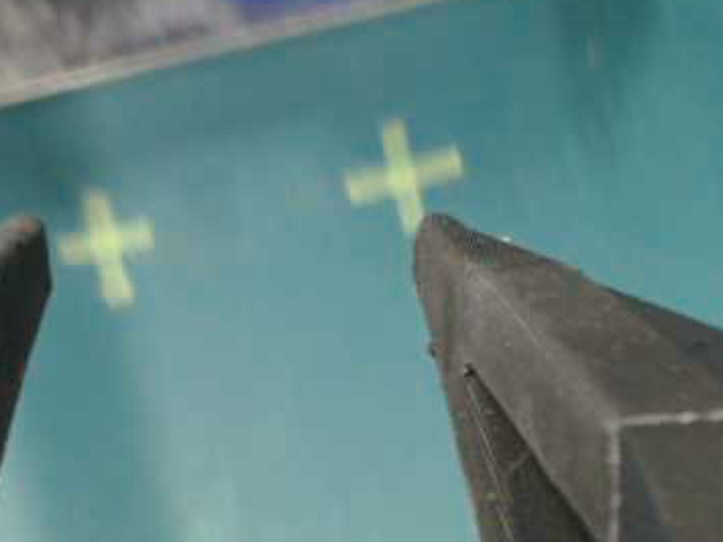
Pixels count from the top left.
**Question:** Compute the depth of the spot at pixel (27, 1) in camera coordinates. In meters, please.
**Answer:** 0.281 m

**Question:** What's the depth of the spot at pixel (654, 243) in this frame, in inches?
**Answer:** 12.4 in

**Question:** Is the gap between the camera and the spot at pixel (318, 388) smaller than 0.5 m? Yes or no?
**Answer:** Yes

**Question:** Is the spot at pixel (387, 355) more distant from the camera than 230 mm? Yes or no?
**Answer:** Yes

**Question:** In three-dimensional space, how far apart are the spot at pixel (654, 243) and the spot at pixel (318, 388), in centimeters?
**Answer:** 8.5 cm

